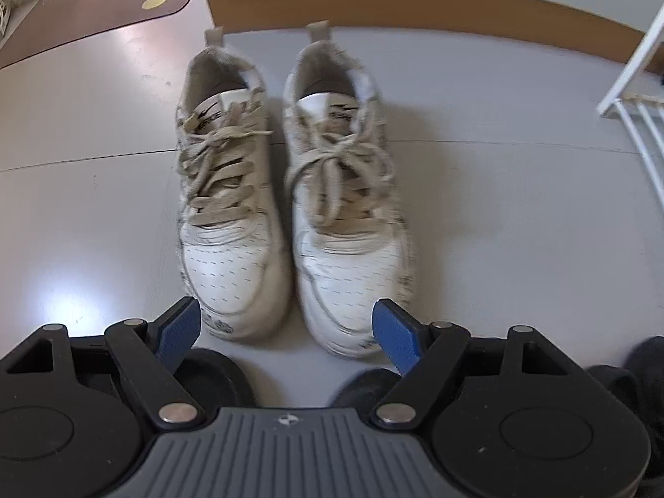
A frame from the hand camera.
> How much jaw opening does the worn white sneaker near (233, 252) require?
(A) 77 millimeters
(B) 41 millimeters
(A)
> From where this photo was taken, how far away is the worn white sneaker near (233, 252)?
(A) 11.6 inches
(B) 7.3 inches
(A)
